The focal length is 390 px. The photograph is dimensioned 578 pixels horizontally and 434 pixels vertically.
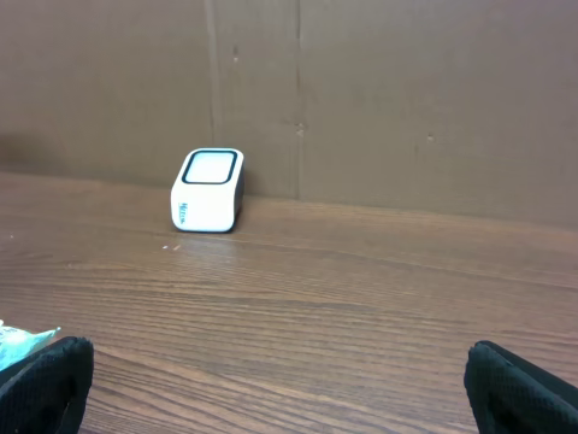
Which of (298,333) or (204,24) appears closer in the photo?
(298,333)

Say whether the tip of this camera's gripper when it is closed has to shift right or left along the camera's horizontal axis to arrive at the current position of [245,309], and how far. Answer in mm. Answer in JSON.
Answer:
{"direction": "left", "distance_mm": 43}

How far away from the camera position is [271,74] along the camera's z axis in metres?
0.58

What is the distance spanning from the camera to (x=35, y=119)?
74.8 cm

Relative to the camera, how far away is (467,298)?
0.41 metres

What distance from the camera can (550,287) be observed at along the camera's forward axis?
42.7 centimetres

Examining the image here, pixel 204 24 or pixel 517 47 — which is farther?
pixel 204 24

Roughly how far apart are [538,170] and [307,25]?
14.61 inches

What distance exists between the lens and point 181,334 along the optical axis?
1.196ft

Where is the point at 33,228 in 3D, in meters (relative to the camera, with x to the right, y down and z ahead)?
(-0.377, 0.017, 0.564)

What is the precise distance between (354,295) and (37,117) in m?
0.70

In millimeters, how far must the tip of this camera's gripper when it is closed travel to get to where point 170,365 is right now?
273

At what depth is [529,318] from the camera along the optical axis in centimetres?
38.1

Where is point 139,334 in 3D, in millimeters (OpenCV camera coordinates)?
(-142, 111, 365)

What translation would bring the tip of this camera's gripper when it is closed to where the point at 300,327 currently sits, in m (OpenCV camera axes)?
(0.013, 0.071, 0.279)

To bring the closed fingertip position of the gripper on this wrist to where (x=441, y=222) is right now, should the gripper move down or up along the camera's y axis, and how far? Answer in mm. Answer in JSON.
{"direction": "up", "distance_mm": 27}

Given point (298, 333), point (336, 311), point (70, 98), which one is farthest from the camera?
point (70, 98)

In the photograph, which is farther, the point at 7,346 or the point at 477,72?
the point at 477,72

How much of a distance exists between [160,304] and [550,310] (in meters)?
0.40

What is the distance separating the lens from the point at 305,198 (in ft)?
2.13

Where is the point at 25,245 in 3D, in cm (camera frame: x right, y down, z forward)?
(-35.8, 3.9, 51.9)

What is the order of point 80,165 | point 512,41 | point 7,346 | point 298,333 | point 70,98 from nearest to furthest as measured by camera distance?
point 7,346 → point 298,333 → point 512,41 → point 70,98 → point 80,165

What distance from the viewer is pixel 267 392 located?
0.31 m

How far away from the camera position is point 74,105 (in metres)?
0.71

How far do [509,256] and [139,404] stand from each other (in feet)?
1.45

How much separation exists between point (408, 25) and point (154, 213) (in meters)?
0.45

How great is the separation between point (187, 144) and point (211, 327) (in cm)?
38.9
